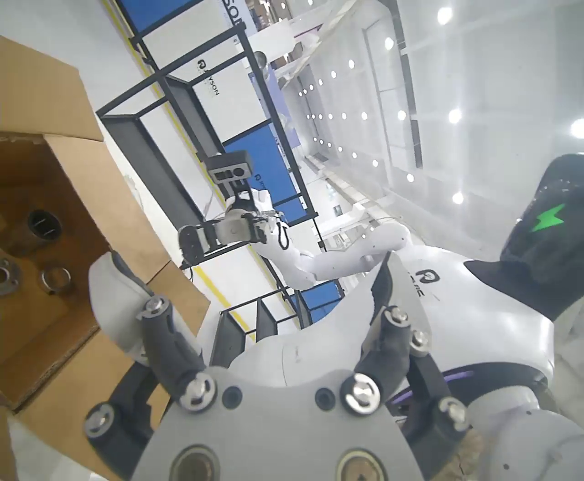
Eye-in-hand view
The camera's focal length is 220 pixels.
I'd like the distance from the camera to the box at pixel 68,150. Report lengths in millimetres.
Close to 278 mm.
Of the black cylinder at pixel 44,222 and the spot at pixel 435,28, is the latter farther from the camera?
Yes
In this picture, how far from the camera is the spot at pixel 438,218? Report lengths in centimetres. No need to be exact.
Approximately 488 cm.
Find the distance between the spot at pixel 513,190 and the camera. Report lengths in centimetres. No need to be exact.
Maybe 332 cm.
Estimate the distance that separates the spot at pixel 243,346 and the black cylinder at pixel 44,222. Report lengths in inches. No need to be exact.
The distance is about 76 in.
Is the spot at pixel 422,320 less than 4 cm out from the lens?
No
